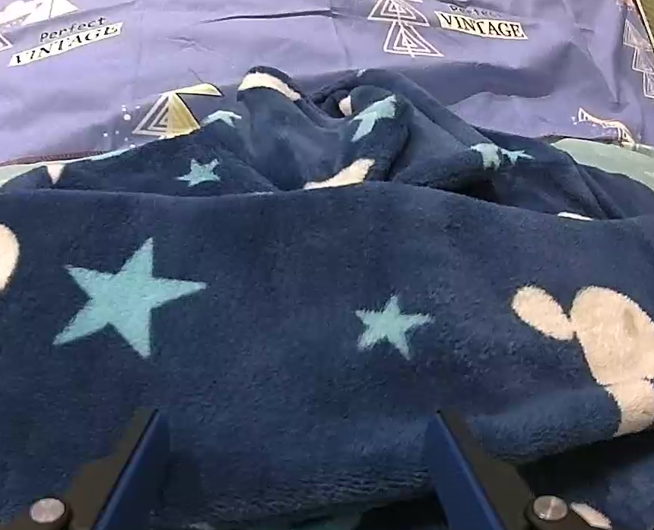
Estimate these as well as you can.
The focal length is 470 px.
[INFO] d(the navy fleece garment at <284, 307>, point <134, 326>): 2.0 inches
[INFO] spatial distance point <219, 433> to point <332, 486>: 1.4 inches
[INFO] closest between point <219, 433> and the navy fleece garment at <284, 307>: point <219, 433>
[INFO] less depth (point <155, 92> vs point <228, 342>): point <228, 342>
